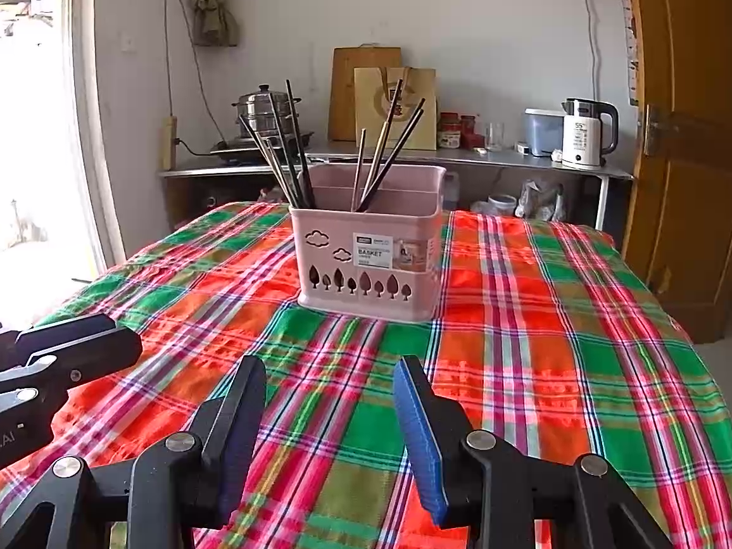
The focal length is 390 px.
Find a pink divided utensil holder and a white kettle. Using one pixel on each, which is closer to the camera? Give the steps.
Pink divided utensil holder: pixel (373, 263), depth ≈ 37.3 cm
White kettle: pixel (584, 148), depth ≈ 103.5 cm
Depths: 37.3 < 103.5
Answer: pink divided utensil holder
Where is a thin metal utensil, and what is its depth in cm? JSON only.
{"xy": [366, 206], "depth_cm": 38.6}
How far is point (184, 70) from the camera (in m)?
1.530
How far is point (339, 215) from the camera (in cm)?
36.4
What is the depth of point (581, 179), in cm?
138.0
